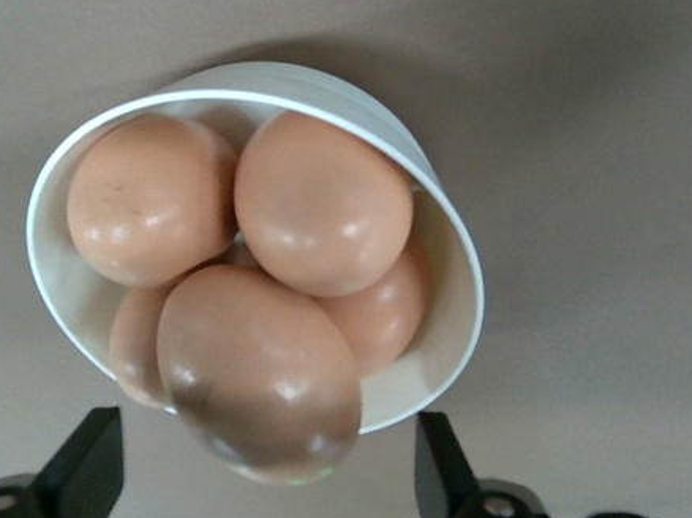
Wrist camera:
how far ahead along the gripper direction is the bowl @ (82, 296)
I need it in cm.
2.1 cm

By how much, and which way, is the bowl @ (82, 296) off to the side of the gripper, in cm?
left 5.7 cm

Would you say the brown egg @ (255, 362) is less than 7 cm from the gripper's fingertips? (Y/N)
Y

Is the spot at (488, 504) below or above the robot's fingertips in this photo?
below

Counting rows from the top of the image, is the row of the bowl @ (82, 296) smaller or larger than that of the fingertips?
smaller

